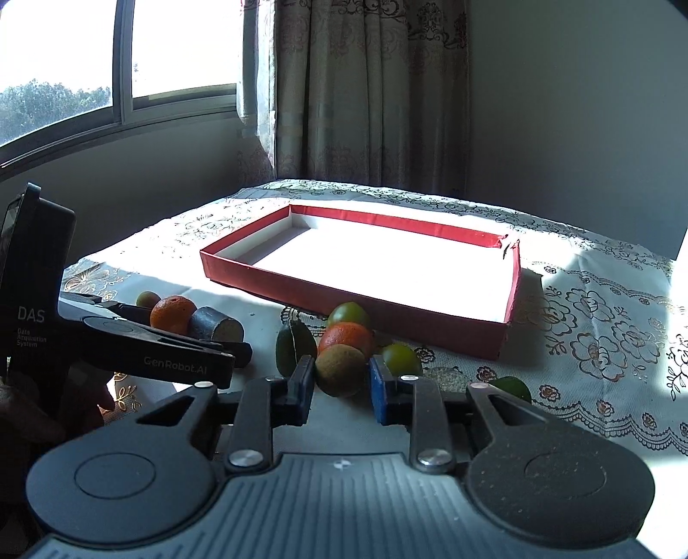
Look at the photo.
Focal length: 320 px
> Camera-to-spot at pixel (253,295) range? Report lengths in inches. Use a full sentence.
The spot at pixel (253,295) is at a depth of 12.5in.
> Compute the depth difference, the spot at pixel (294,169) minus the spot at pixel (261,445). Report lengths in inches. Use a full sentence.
Seen from the camera, the spot at pixel (294,169) lies further off than the spot at pixel (261,445) by about 30.3in.
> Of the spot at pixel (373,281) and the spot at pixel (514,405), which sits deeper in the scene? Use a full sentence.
Of the spot at pixel (373,281) and the spot at pixel (514,405), the one with the larger depth is the spot at pixel (373,281).
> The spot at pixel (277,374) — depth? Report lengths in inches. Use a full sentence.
The spot at pixel (277,374) lies at roughly 8.8in from the camera.
